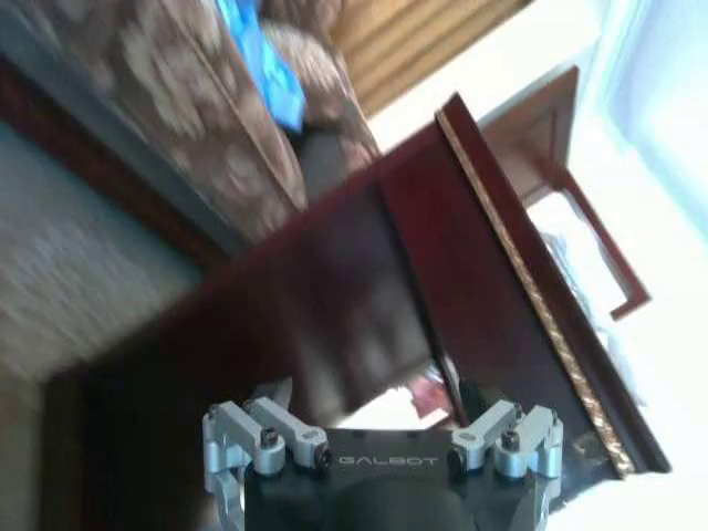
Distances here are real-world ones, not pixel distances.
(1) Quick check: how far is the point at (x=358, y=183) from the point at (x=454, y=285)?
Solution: 202 mm.
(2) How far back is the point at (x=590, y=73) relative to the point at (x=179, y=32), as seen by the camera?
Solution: 1877 mm.
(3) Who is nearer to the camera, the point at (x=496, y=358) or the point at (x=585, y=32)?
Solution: The point at (x=496, y=358).
